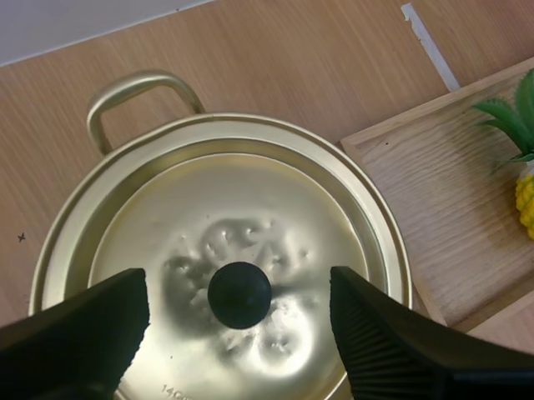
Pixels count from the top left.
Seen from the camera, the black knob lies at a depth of 12.3 cm.
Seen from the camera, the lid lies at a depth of 15.5 cm.
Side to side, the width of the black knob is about 2.5 cm.
